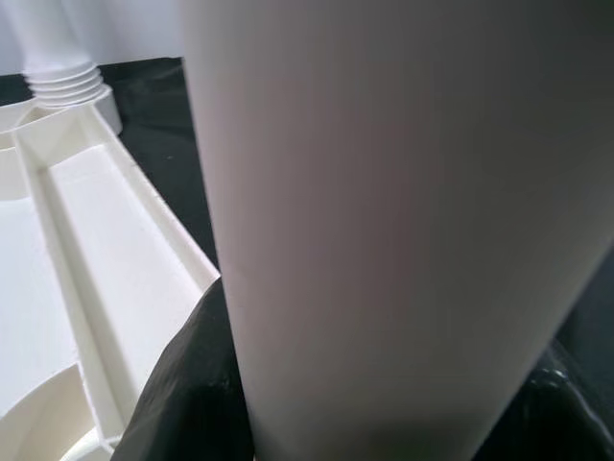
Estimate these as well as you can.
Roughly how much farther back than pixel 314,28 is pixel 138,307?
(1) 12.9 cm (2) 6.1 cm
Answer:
1
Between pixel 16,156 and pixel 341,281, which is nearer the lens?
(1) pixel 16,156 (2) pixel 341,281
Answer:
2
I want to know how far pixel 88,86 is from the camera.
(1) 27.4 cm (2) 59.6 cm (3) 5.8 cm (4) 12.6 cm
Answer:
1
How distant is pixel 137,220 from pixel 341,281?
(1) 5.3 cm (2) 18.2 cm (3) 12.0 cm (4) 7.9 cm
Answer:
2
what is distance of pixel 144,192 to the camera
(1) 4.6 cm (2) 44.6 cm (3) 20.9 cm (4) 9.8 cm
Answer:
3
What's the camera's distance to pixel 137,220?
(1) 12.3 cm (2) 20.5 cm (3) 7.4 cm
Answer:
2
